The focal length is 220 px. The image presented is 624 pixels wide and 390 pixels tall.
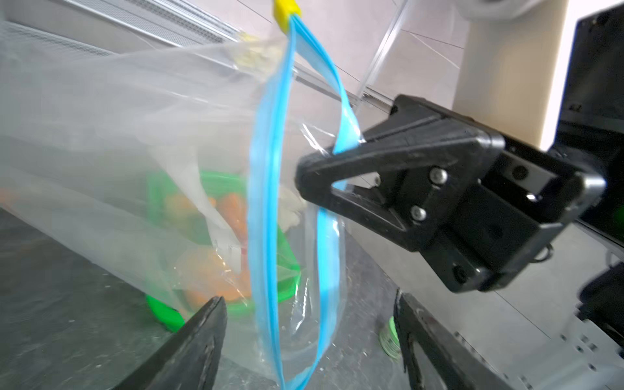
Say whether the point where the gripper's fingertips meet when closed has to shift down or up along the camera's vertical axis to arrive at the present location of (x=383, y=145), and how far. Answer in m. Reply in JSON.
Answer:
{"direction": "up", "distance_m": 0.067}

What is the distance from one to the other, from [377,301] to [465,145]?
644 mm

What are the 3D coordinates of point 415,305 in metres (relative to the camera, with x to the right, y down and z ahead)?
(0.040, 0.043, 0.085)

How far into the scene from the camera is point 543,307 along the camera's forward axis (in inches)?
21.95

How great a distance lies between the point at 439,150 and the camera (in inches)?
3.65

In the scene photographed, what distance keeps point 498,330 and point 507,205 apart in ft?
2.594

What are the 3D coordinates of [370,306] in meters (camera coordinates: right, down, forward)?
(0.163, 0.312, 0.603)

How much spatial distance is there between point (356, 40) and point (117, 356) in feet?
2.955

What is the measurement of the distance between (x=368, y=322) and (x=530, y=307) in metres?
0.433

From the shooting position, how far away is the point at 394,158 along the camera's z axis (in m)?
0.096

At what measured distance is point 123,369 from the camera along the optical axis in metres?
0.302

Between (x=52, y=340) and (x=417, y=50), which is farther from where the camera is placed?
(x=417, y=50)

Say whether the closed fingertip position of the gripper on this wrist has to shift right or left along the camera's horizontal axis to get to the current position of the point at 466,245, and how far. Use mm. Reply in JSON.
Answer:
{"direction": "right", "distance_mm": 78}

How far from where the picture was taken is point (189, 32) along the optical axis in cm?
44.0

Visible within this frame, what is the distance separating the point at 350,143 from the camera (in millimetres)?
100

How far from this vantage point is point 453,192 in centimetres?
10.3

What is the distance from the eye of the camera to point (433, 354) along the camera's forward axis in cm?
7.0

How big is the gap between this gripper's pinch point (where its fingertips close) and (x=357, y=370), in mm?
475

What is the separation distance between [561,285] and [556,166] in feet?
2.378

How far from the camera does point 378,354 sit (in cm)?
49.8

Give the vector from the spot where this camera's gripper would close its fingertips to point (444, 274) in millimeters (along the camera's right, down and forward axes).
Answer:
(68, -8, 17)

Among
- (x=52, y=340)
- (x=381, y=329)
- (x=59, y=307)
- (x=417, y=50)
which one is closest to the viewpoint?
(x=52, y=340)

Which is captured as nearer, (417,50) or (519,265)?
(519,265)

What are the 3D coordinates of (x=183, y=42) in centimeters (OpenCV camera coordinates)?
(-26.8, -28.2, 45.5)

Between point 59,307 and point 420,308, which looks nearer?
point 420,308

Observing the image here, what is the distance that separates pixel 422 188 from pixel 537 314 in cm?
76.9

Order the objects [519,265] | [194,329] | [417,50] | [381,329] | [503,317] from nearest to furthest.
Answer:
[194,329] → [519,265] → [381,329] → [503,317] → [417,50]
